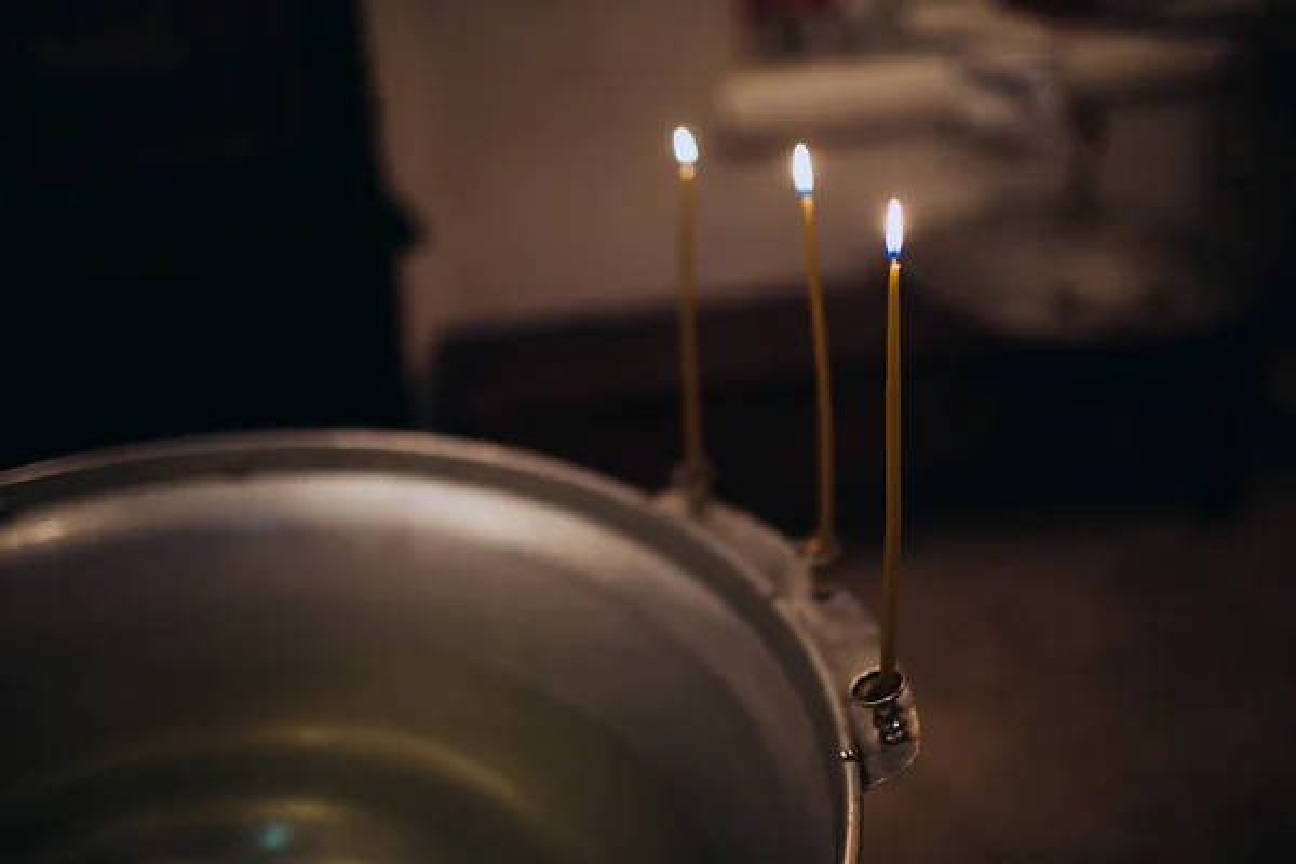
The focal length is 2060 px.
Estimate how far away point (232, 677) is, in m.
0.853
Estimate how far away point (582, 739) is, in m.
0.821
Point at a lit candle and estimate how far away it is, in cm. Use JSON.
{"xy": [891, 450], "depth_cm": 76.0}
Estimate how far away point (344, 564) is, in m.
0.875
